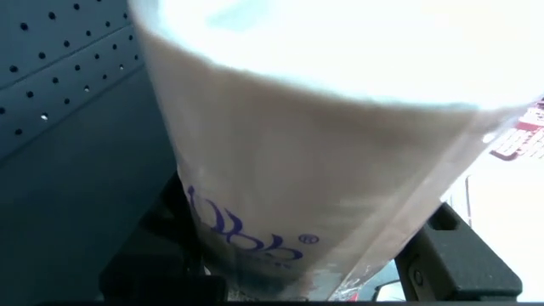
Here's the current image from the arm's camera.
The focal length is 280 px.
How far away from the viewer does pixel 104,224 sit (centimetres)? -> 22.7
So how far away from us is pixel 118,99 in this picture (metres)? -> 0.326
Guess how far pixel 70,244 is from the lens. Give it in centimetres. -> 21.5
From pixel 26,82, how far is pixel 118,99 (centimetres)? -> 8.4
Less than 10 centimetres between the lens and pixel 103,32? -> no
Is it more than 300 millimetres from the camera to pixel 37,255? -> no
